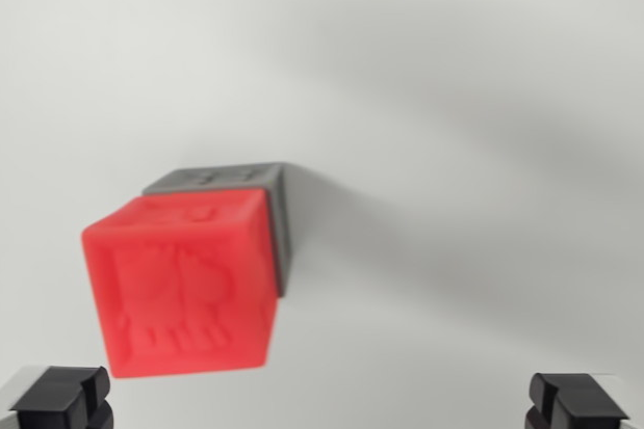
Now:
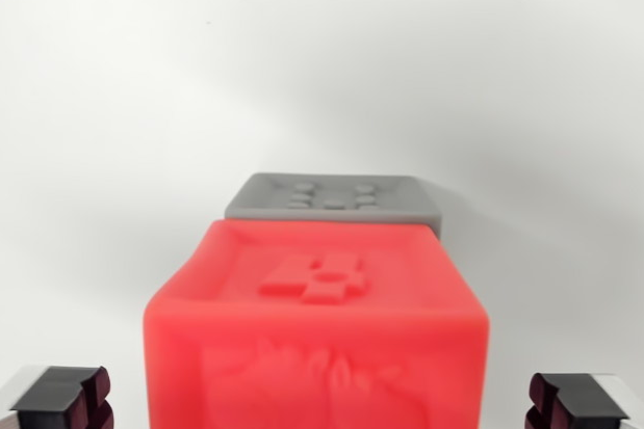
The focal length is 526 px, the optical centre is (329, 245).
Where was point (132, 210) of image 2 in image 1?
[99, 203]
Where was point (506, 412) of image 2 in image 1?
[376, 321]
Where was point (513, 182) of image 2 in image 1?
[351, 158]
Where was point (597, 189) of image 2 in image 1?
[408, 158]
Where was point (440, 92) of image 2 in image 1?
[292, 104]
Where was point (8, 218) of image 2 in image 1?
[18, 217]
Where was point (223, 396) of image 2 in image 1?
[126, 274]
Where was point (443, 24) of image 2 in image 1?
[286, 59]
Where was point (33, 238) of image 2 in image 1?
[35, 229]
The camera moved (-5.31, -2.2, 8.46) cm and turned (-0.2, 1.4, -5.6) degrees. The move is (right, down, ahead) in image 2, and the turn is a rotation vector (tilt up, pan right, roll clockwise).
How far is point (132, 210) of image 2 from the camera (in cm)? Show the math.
Match in image 1: (99, 203)
Lens distortion: small
Without the rotation = (99, 203) rotated by (0.2, -1.4, 5.6) degrees = (89, 178)
Shift in x = 89 - 132 = -43 px
Pixels from centre = 89 - 329 = -240 px
Depth = (focal length * move right - pixels from centre * move ahead) / shift = (526 * (-5.31) - (-240) * 8.46) / (-43) = (-2793.06 - (-2030.4)) / (-43) = -762.66 / (-43) = 17.7 cm
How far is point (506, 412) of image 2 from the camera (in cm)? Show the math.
Match in image 1: (376, 321)
Lens distortion: small
Without the rotation = (376, 321) rotated by (0.2, -1.4, 5.6) degrees = (356, 323)
Shift in x = 356 - 506 = -150 px
Pixels from centre = 356 - 329 = 27 px
Depth = (focal length * move right - pixels from centre * move ahead) / shift = (526 * (-5.31) - 27 * 8.46) / (-150) = (-2793.06 - 228.42) / (-150) = -3021.48 / (-150) = 20.1 cm
